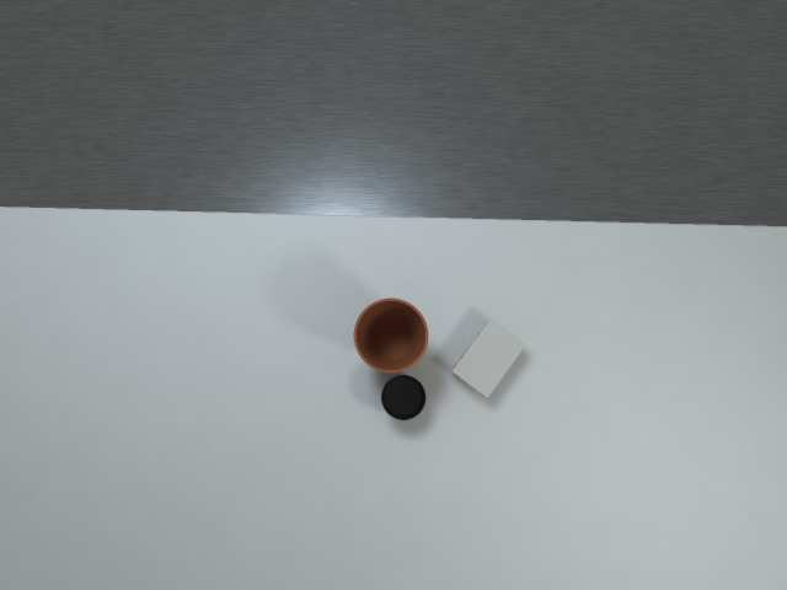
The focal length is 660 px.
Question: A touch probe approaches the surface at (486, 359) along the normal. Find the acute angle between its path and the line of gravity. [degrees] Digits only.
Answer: 0

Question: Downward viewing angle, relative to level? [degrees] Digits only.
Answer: 84

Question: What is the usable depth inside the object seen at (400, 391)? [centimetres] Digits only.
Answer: 3

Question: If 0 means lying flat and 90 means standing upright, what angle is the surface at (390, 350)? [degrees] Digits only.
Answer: 0

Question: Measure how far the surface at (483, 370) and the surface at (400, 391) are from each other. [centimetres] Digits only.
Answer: 11

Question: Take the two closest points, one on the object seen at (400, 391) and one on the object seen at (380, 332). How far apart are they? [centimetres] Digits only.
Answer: 1

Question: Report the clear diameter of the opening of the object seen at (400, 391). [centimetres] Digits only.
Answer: 5

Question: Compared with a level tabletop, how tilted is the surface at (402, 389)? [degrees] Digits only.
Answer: 0

